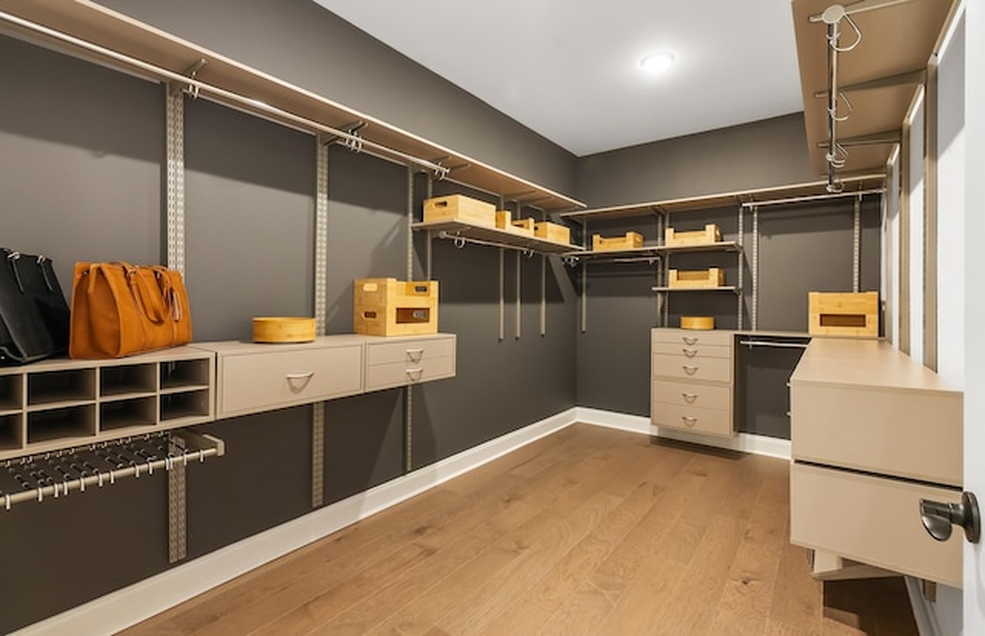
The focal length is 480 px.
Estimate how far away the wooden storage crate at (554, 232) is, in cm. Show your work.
Edges: (534, 227), (570, 236)
Actual size ≈ 29.3 cm
Size in the image = √((570 - 534)² + (236 - 227)²) = 37 px
Distance = focal length × actual size / size in the image = 480 × 29.3 / 37 = 380.1 cm
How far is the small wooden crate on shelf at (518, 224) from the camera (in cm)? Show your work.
Edges: (495, 217), (535, 227)
Actual size ≈ 28.0 cm
Size in the image = √((535 - 495)² + (227 - 217)²) = 41 px
Distance = focal length × actual size / size in the image = 480 × 28.0 / 41 = 327.8 cm
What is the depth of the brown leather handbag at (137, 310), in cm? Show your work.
Edges: (70, 310), (190, 310)
Actual size ≈ 36.9 cm
Size in the image = 190 - 70 = 120 px
Distance = focal length × actual size / size in the image = 480 × 36.9 / 120 = 147.6 cm
